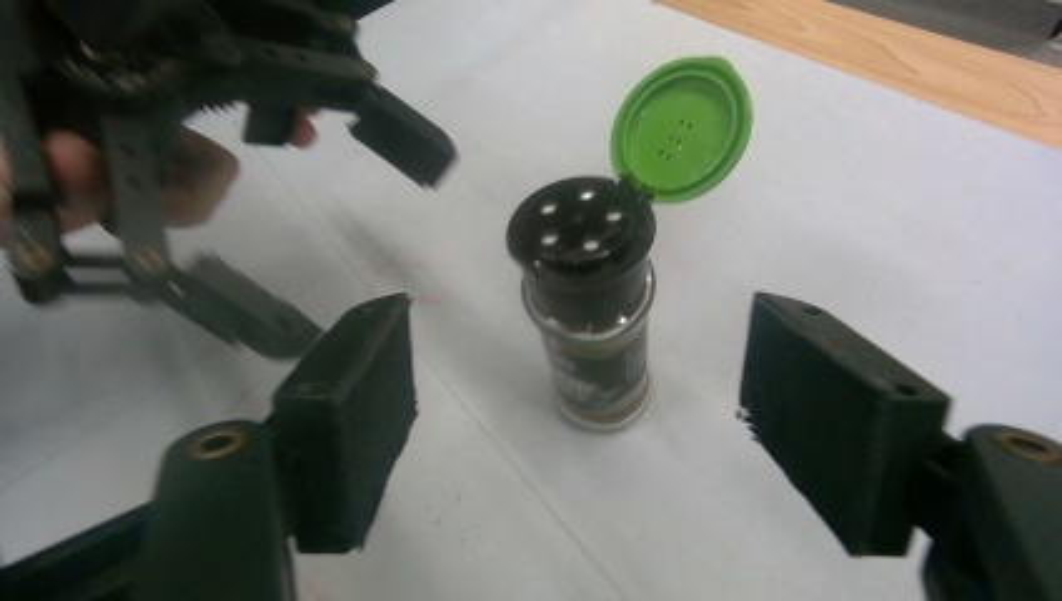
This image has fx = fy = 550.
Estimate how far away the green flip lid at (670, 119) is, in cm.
15.9
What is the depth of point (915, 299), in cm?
23.5
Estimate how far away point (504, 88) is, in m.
0.375
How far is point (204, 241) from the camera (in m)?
0.333
